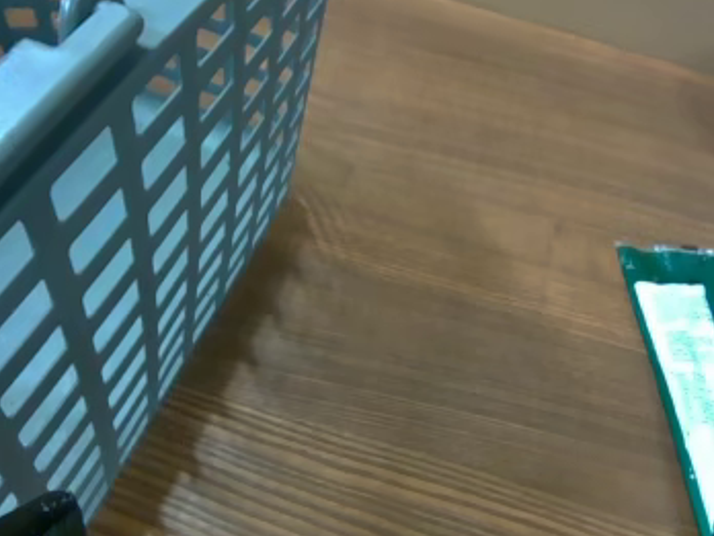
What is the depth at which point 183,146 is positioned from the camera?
0.768ft

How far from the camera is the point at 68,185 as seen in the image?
0.18 meters

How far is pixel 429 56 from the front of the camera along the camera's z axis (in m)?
0.63

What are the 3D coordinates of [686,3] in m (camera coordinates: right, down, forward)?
(0.324, -0.260, 0.635)

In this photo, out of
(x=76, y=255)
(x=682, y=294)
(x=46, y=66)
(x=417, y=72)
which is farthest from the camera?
(x=417, y=72)

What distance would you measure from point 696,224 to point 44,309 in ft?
1.65

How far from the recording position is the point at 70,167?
0.562 feet

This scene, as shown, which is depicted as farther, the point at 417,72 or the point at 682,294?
the point at 417,72

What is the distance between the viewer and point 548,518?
1.217ft

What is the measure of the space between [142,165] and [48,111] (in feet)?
0.23

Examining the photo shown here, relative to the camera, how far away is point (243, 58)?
0.25 metres

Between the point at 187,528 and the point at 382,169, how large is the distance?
30.0 cm

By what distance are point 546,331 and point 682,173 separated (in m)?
0.24

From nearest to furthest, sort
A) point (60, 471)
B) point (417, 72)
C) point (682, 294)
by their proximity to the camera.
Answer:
point (60, 471) < point (682, 294) < point (417, 72)

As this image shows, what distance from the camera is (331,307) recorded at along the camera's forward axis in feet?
1.46

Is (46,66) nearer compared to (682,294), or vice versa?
(46,66)

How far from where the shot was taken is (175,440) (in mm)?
378

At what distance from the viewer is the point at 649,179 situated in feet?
1.84

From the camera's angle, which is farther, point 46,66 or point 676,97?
point 676,97

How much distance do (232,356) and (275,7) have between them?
0.719 ft

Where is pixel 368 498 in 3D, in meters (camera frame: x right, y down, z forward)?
(0.007, 0.129, 0.369)

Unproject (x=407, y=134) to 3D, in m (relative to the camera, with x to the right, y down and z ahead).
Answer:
(0.043, -0.111, 0.558)
